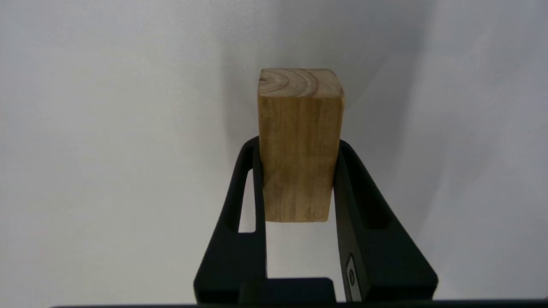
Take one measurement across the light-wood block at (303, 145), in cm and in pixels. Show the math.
True span ≈ 2.9 cm
Edge pixels: (259, 145), (338, 145)
Apparent span = 338 − 259 = 79 px
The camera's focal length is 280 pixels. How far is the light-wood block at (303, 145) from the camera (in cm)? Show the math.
Distance = focal length × true span ÷ apparent span = 280 × 2.9 ÷ 79 = 10.3 cm
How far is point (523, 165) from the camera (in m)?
0.14
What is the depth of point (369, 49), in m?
0.12
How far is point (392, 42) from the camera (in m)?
0.12
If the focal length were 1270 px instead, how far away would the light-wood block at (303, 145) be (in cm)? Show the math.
Distance = focal length × true span ÷ apparent span = 1270 × 2.9 ÷ 79 = 46.6 cm
